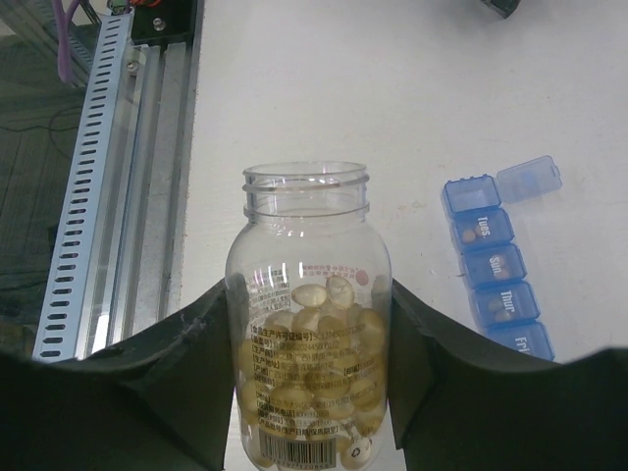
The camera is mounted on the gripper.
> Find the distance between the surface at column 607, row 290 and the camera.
About 27.6 centimetres from the camera.
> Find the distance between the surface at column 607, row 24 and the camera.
About 35.3 centimetres from the camera.
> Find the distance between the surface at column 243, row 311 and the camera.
About 10.6 centimetres from the camera.
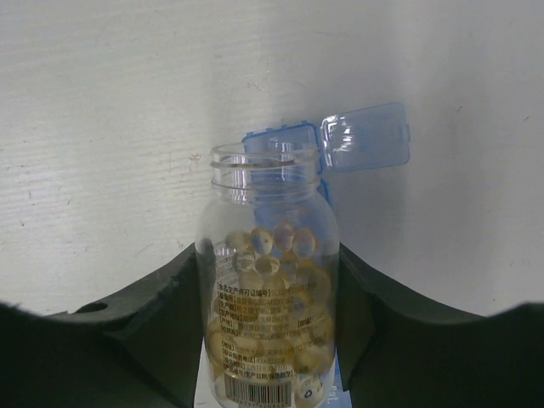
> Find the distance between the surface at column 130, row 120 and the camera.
About 19.0 centimetres from the camera.
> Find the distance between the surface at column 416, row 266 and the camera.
About 19.6 centimetres from the camera.
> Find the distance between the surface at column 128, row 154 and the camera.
About 19.5 centimetres from the camera.
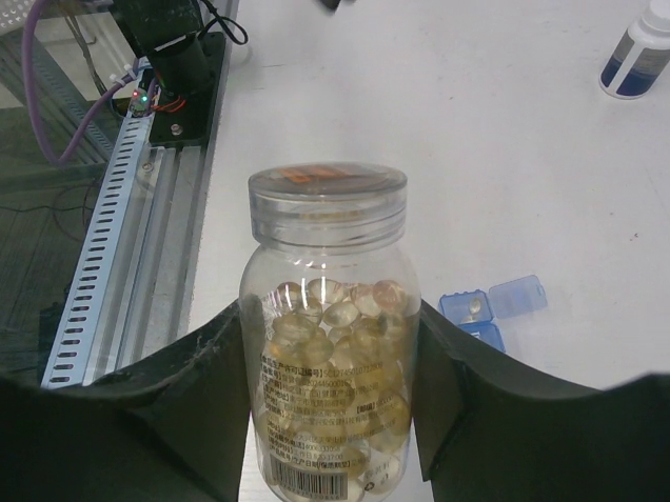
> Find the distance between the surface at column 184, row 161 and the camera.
About 46.4 centimetres from the camera.
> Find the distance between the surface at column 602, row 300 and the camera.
About 34.2 centimetres from the camera.
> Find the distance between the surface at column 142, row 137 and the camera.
About 48.9 centimetres from the camera.
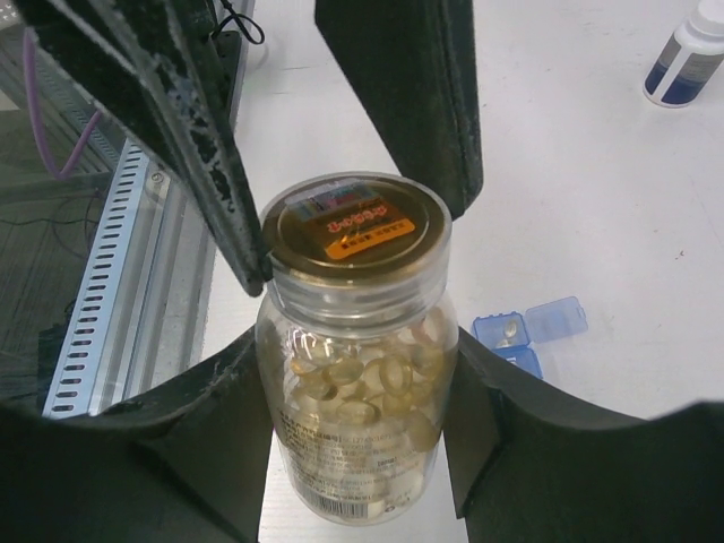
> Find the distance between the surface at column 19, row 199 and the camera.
About 100.0 centimetres from the camera.
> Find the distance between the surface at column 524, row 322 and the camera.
About 33.5 centimetres from the camera.
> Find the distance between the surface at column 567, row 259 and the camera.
About 37.8 centimetres from the camera.
